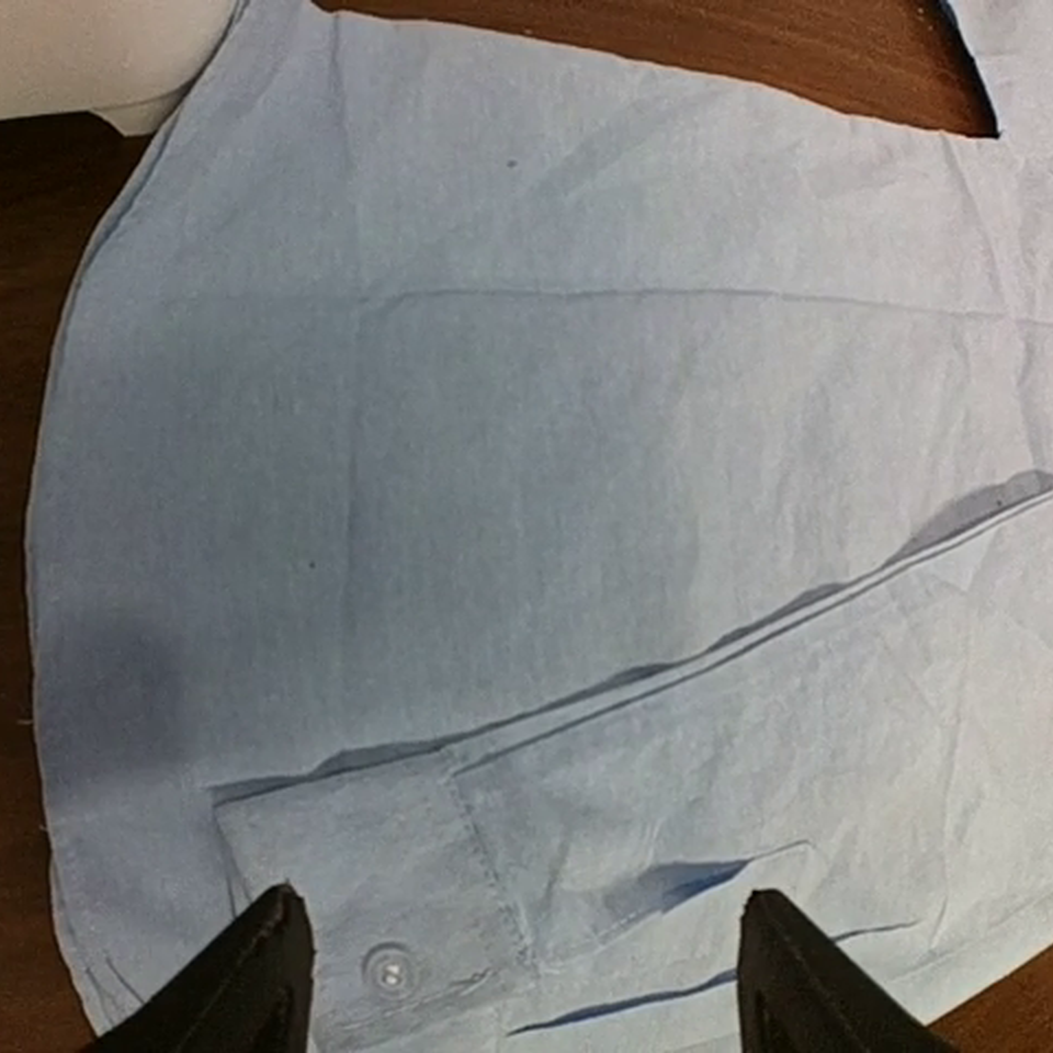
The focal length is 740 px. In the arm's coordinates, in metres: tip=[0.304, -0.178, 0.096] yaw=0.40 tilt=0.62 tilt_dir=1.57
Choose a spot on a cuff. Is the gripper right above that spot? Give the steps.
Cuff: at (356, 867)
Where the gripper would land: (432, 809)
Offset right in the image ≈ -0.019 m
Offset up in the image ≈ -0.015 m
Image right, in the arm's axes = (cos(yaw), sin(yaw)) = (cos(0.40), sin(0.40)) = (0.921, 0.389)
Image up, in the arm's axes = (-sin(yaw), cos(yaw)) = (-0.389, 0.921)
Move = offset right × image right + offset up × image up = -0.019 × (0.921, 0.389) + (-0.015) × (-0.389, 0.921) = (-0.012, -0.021) m
Goal = tip + move = (0.304, -0.178) + (-0.012, -0.021) = (0.292, -0.199) m
Length of the move = √((-0.012)² + (-0.021)²) = 0.024 m
Lined up (within 0.02 m)? 0.024 ≥ 0.02, so no
